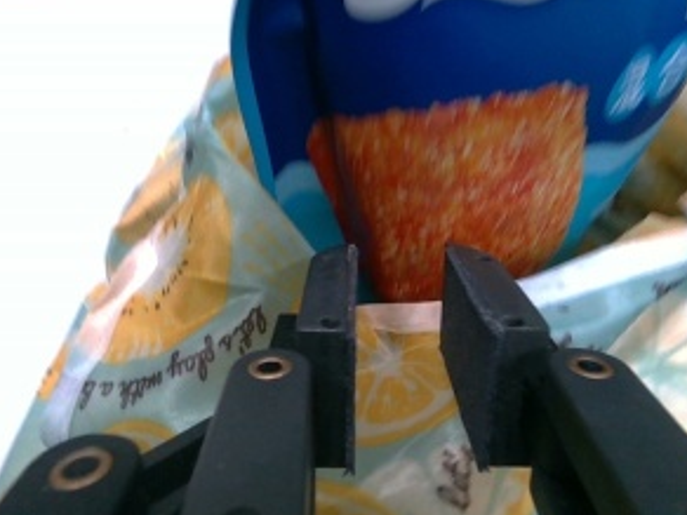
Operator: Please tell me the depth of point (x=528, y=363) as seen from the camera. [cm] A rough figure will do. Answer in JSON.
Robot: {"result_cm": 8}
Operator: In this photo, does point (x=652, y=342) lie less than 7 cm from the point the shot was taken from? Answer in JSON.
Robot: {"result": false}
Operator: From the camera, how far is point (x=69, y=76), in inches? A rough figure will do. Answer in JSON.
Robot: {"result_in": 11}
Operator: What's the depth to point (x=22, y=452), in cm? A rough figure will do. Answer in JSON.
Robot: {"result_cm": 15}
